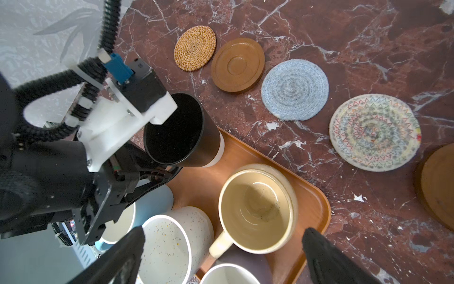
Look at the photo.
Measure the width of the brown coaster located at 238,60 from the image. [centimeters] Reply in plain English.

The real width of the brown coaster located at 238,60 is roughly 10.6 cm.

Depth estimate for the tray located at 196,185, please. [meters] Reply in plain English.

The tray located at 196,185 sits 0.307 m from the camera.

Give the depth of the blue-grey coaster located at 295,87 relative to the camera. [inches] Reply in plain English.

The camera sees the blue-grey coaster located at 295,87 at a depth of 10.9 in.

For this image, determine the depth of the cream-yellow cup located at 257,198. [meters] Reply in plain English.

Measured from the camera, the cream-yellow cup located at 257,198 is 0.264 m away.

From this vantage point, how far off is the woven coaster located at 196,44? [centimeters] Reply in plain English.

The woven coaster located at 196,44 lies at roughly 36.7 cm from the camera.

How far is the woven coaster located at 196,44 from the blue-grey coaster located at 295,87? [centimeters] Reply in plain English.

As the crow flies, the woven coaster located at 196,44 to the blue-grey coaster located at 295,87 is 23.9 cm.

